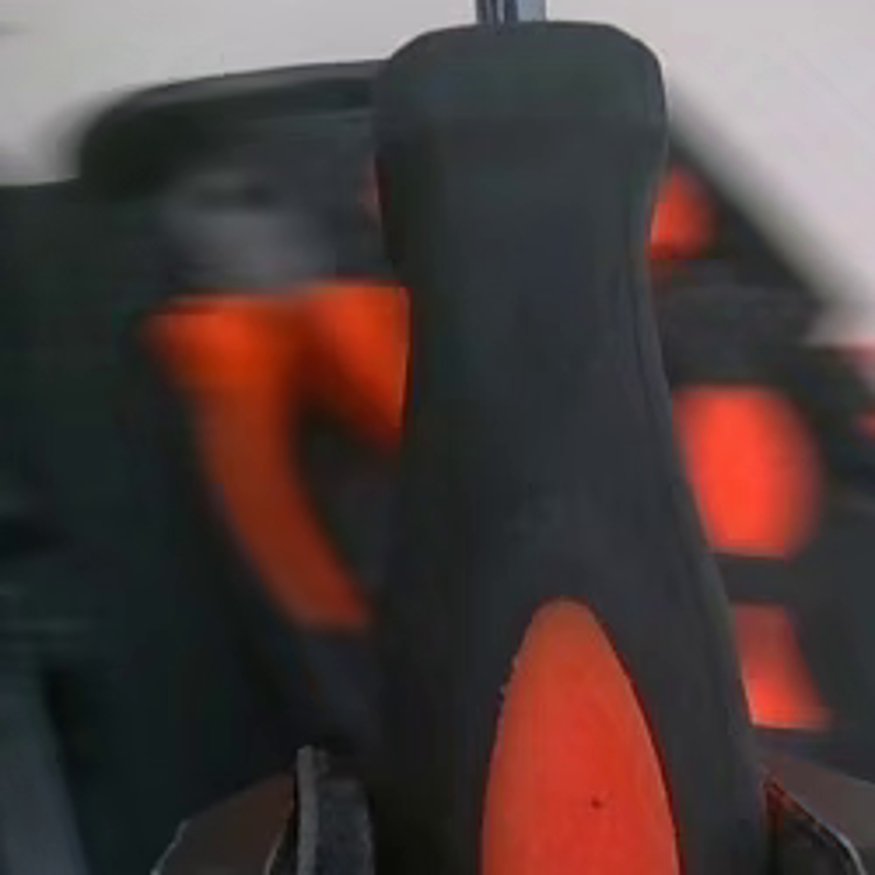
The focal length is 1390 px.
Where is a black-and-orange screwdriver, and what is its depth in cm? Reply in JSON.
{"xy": [561, 512], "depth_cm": 8.5}
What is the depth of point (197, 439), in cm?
25.5
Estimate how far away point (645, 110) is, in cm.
10.1
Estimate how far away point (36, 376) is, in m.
0.27
